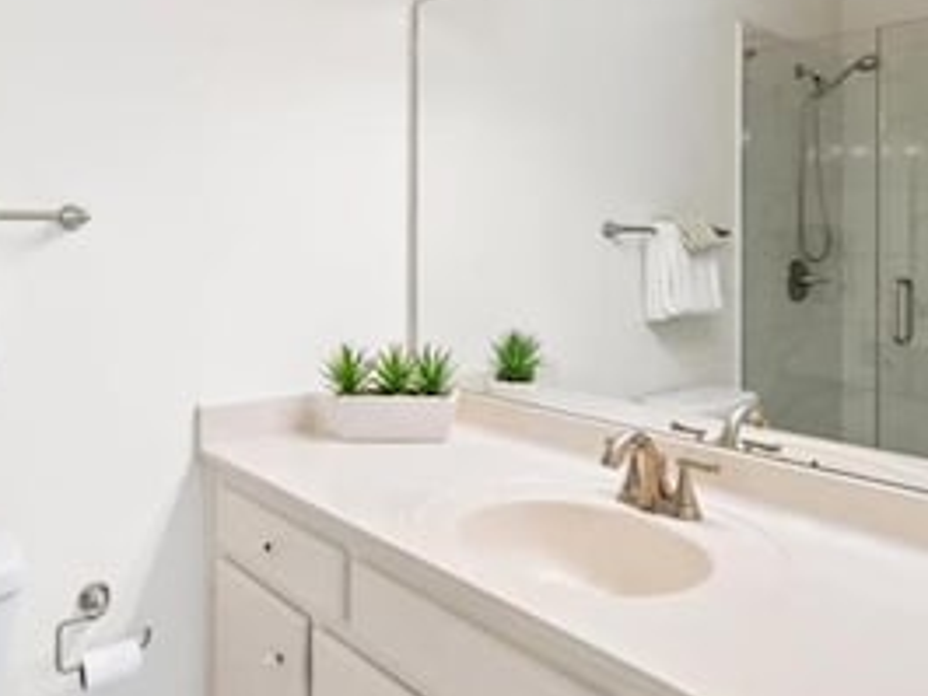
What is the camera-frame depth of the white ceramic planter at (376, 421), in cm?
180.7
